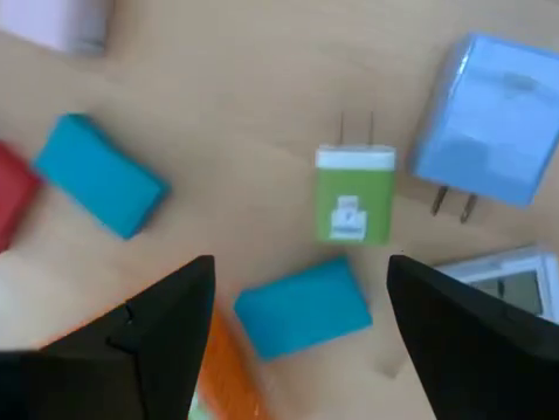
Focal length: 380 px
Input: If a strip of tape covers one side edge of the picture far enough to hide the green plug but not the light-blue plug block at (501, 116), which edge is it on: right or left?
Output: Left.
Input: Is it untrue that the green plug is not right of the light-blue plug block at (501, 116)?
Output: No.
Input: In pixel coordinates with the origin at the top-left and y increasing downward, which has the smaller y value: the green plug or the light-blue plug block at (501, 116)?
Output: The light-blue plug block.
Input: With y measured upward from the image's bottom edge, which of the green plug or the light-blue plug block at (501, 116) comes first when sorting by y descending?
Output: The light-blue plug block.
